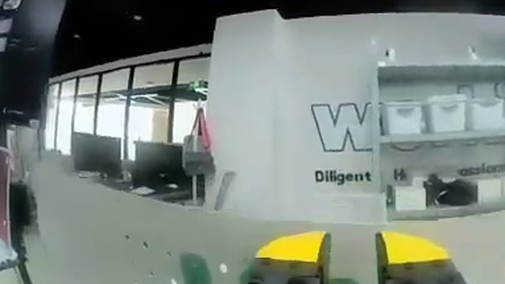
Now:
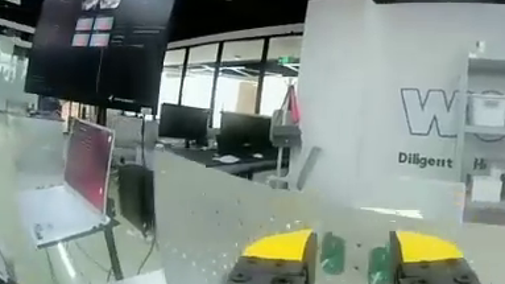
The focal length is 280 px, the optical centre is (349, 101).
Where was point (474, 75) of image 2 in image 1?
[384, 86]
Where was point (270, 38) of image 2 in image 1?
[180, 61]
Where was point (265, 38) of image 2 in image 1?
[175, 61]
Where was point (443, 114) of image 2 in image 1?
[356, 127]
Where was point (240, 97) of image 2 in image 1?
[154, 126]
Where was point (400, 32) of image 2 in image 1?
[308, 47]
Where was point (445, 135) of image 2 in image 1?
[360, 149]
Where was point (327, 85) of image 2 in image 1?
[236, 106]
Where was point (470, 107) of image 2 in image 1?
[383, 118]
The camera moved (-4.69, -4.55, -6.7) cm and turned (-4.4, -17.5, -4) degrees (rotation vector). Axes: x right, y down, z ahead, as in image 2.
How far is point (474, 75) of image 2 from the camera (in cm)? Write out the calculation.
In image 1: (384, 86)
Lens distortion: too large to triangulate
Depth by eye ≈ 239.7 cm
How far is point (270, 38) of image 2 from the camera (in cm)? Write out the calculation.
In image 1: (180, 61)
Lens distortion: too large to triangulate
Depth by eye ≈ 416.0 cm
